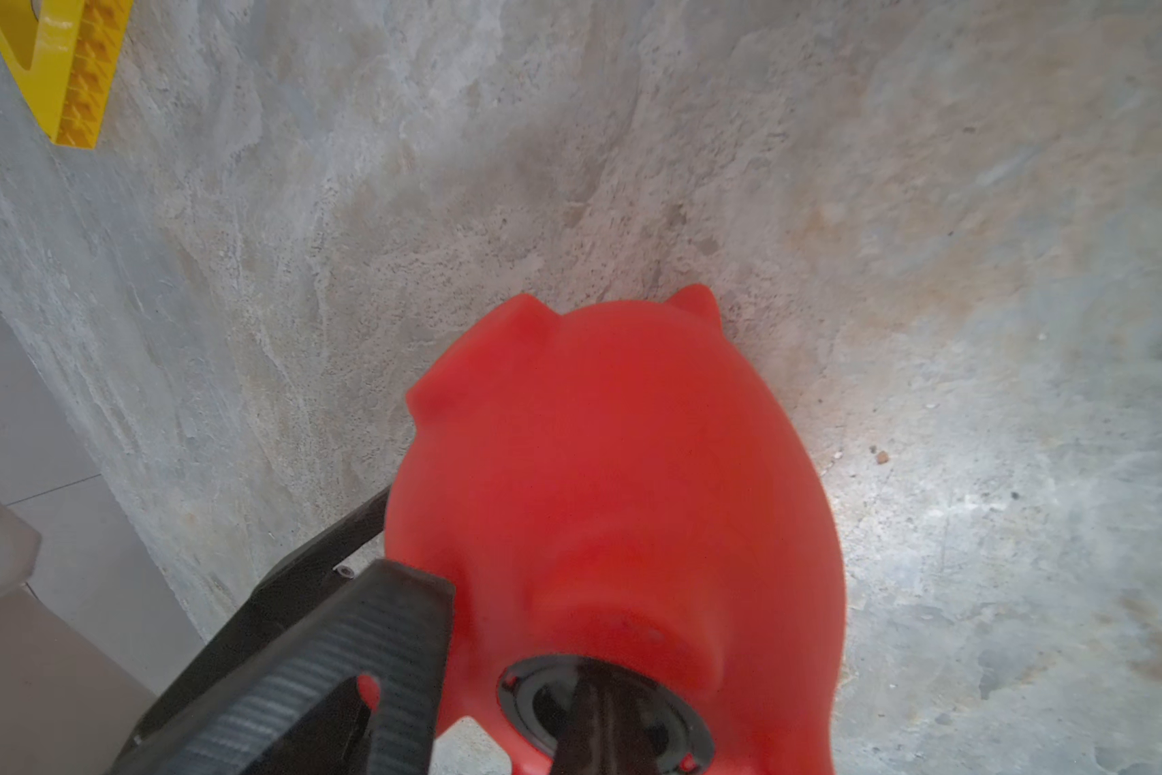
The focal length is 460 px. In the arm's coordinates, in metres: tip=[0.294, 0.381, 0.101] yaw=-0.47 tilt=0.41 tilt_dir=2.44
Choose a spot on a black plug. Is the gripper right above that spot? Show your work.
Black plug: at (526, 697)
Going straight down, the gripper lands at: (697, 491)
Error right in the picture ≈ -0.013 m
Error up in the picture ≈ 0.003 m
Picture right, in the arm's axes = (cos(yaw), sin(yaw)) = (cos(-0.47), sin(-0.47)) = (0.892, -0.453)
Picture up, in the arm's axes = (-sin(yaw), cos(yaw)) = (0.453, 0.892)
Move = error right · picture right + error up · picture up = -0.013 · (0.892, -0.453) + 0.003 · (0.453, 0.892) = (-0.010, 0.009) m
Goal = tip + move = (0.294, 0.381) + (-0.010, 0.009) = (0.284, 0.390) m
Distance to move = √((-0.010)² + 0.009²) = 0.013 m
Lined up (within 0.02 m)? 0.013 < 0.02, so yes
